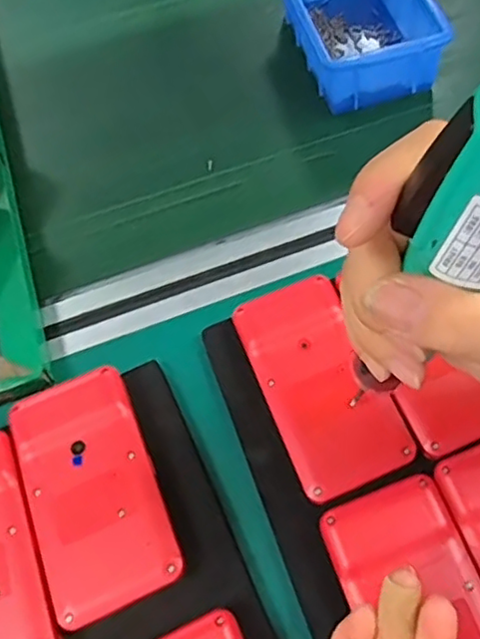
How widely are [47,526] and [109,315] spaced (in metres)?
0.137

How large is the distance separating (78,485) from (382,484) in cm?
15.6

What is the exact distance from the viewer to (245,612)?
0.314 meters

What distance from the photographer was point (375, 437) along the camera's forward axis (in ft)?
1.068

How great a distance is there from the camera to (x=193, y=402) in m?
0.374

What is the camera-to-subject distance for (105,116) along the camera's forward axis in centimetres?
50.2

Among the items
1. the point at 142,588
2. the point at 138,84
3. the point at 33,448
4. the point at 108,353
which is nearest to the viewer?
the point at 142,588

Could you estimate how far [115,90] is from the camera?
20.25 inches

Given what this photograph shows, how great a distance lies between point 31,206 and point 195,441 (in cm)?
21.9

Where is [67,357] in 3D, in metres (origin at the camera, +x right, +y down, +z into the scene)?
(-0.105, 0.023, 0.401)

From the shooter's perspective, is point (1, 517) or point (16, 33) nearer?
point (1, 517)

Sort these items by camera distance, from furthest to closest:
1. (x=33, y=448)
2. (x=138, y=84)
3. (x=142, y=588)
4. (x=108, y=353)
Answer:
(x=138, y=84) → (x=108, y=353) → (x=33, y=448) → (x=142, y=588)

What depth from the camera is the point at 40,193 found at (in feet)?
1.536

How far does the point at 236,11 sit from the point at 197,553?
0.446 meters

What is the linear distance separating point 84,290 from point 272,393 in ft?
0.515

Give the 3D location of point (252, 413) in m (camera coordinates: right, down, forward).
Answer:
(0.008, 0.052, 0.350)

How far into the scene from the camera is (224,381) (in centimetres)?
36.8

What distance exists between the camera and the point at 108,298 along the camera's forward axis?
422mm

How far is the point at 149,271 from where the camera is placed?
43.0 centimetres

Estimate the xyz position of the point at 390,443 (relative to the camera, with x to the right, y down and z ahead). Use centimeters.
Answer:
(7.9, 6.4, 32.3)

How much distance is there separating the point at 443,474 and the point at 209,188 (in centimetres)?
25.6

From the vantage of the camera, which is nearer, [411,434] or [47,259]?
[411,434]
